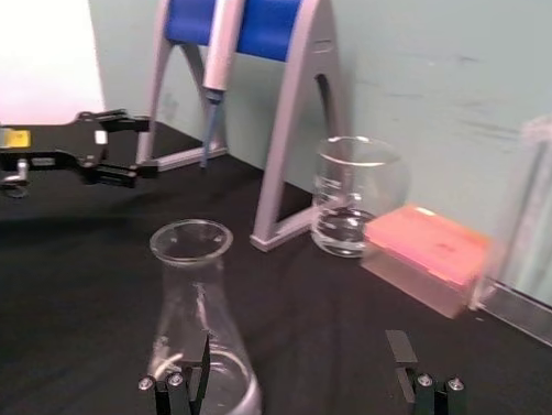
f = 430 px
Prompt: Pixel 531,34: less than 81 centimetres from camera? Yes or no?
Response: Yes

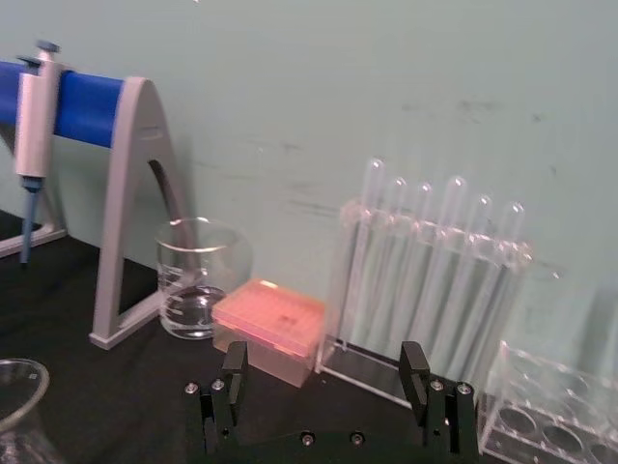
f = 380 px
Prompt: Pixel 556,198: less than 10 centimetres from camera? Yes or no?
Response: No

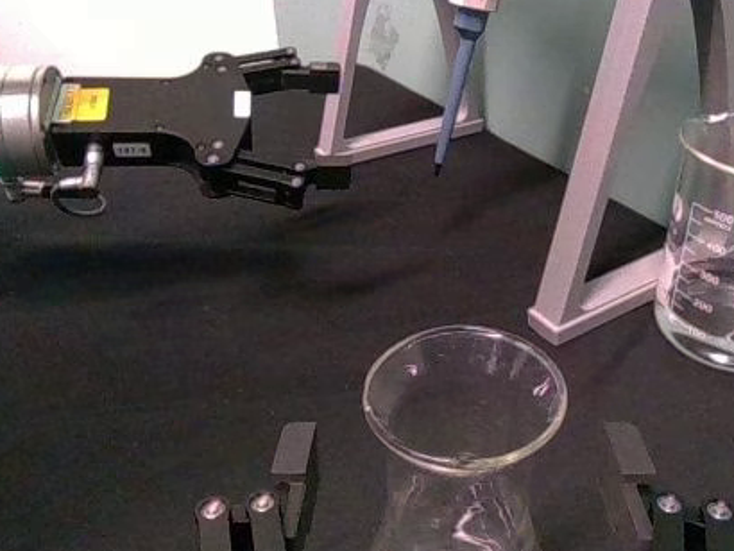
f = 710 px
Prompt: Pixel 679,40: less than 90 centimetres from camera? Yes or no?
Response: Yes

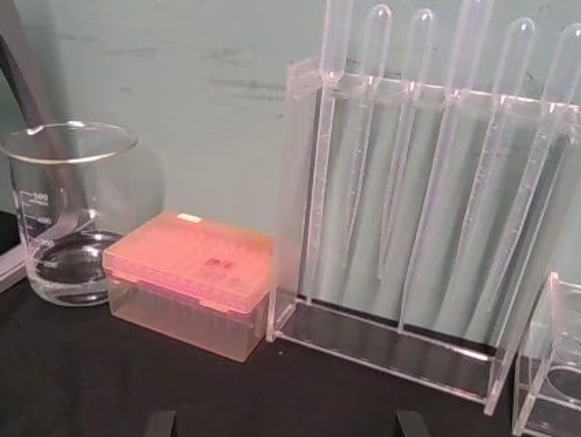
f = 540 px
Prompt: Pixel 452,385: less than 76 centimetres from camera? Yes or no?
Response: Yes

